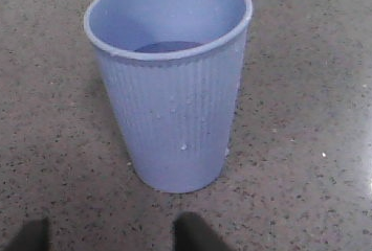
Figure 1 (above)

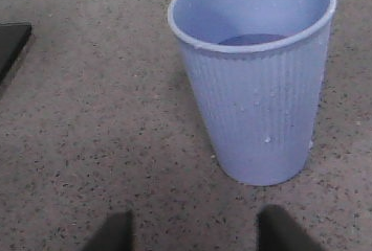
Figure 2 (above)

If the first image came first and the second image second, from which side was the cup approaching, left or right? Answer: left
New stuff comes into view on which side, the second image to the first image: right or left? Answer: right
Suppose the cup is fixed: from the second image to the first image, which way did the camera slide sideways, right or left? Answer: right
